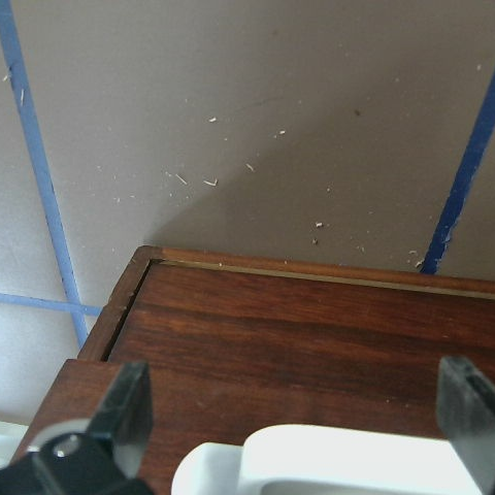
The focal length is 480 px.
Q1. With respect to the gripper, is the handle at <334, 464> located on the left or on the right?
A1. Relative to the gripper, the handle at <334, 464> is on the right.

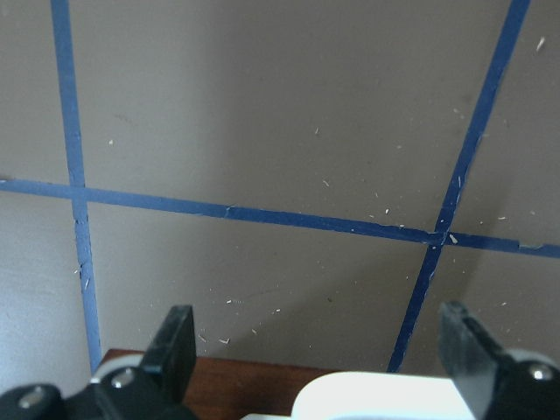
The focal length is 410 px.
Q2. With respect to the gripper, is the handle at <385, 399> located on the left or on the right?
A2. Relative to the gripper, the handle at <385, 399> is on the right.

